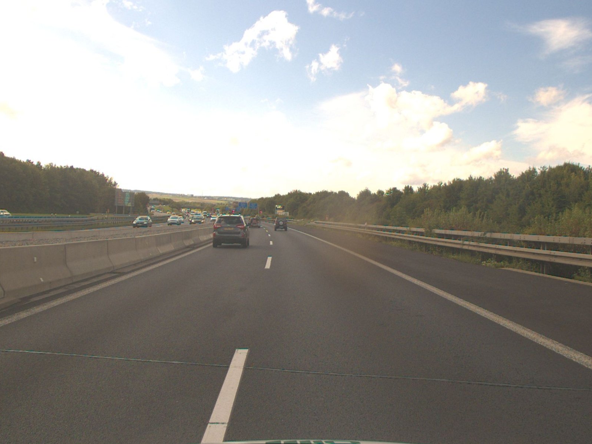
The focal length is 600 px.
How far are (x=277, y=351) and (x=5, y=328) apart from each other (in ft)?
13.3

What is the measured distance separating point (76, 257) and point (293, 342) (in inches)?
360

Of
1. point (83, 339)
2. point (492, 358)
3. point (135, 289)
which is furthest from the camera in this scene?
point (135, 289)

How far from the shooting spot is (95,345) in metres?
7.17

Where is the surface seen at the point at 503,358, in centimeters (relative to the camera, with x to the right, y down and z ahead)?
(233, 146, 677)

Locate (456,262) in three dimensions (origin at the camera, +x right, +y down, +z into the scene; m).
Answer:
(5.93, 1.42, 22.32)

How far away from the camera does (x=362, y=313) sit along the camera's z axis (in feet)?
32.2

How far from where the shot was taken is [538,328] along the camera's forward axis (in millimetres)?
8642

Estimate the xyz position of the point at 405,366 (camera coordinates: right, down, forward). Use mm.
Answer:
(1153, 1450, 6354)

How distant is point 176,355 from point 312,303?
4538mm

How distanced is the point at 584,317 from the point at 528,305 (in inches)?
56.9

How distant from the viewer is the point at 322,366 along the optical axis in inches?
251

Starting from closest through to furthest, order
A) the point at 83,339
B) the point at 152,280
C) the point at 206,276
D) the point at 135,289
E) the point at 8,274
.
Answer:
the point at 83,339 < the point at 8,274 < the point at 135,289 < the point at 152,280 < the point at 206,276

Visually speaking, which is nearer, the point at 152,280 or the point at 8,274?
the point at 8,274

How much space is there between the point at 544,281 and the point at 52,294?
38.6 ft

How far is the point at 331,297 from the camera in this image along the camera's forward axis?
1182 centimetres

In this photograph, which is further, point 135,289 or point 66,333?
point 135,289

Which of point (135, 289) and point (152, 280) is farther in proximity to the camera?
point (152, 280)

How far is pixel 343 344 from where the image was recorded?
7463 millimetres

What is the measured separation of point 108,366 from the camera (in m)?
6.15

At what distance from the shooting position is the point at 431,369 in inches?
248

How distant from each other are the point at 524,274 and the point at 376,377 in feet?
42.4

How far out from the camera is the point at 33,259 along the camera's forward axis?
1220 cm
